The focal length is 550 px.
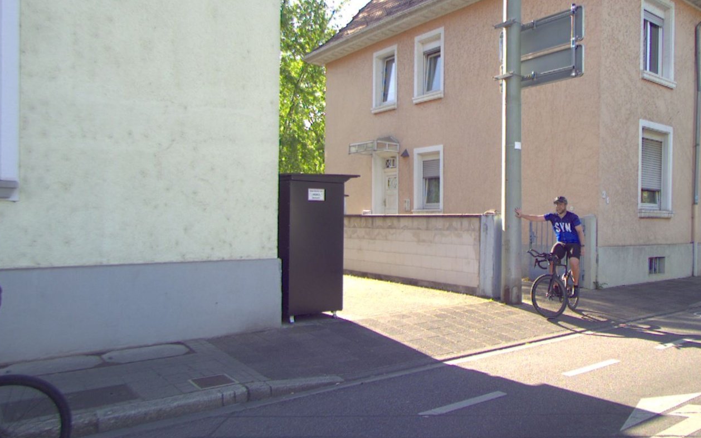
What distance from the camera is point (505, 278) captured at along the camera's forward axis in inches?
369

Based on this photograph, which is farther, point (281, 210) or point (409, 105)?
point (409, 105)

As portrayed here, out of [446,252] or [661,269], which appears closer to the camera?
[446,252]

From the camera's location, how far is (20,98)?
587 centimetres

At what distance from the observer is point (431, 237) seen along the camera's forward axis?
436 inches

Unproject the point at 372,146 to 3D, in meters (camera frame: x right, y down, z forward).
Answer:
(0.71, -2.14, 17.13)

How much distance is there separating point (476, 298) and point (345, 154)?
11657mm

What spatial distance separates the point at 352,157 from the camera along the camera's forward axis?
1972 cm

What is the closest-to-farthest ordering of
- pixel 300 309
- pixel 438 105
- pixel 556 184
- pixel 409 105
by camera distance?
pixel 300 309 → pixel 556 184 → pixel 438 105 → pixel 409 105

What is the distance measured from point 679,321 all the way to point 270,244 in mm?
6315

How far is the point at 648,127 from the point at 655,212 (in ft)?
6.70

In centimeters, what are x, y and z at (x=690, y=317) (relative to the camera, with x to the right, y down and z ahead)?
(547, 154, 835)

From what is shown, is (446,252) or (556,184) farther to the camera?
(556,184)

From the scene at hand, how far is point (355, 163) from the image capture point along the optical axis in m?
19.6

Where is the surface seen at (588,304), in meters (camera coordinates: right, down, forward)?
(4.26, 1.48, 9.50)

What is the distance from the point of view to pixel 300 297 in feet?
24.8

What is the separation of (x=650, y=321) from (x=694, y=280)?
561cm

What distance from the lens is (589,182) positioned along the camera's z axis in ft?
38.7

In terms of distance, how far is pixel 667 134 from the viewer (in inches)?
529

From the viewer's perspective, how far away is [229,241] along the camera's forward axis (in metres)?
7.03

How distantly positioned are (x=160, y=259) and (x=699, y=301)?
9669 millimetres

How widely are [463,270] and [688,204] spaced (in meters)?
7.87

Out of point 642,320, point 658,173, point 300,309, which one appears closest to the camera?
point 300,309
